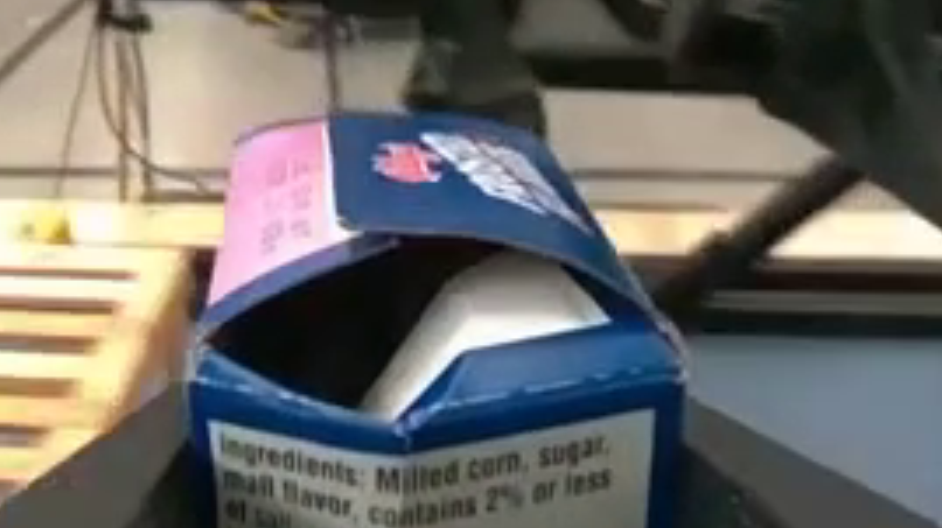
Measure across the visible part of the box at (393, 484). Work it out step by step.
Physical size ≈ 3.7 cm
Opposite edges: (204, 484), (674, 484)
Size in pixels = 674 − 204 = 470 px
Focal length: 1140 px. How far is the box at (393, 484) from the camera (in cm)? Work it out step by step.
Distance = focal length × physical size / size in pixels = 1140 × 3.7 / 470 = 9.0 cm
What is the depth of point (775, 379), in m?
0.66
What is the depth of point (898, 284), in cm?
72.4
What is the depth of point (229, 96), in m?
3.59
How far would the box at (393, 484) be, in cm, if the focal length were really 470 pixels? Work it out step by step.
Distance = focal length × physical size / size in pixels = 470 × 3.7 / 470 = 3.7 cm
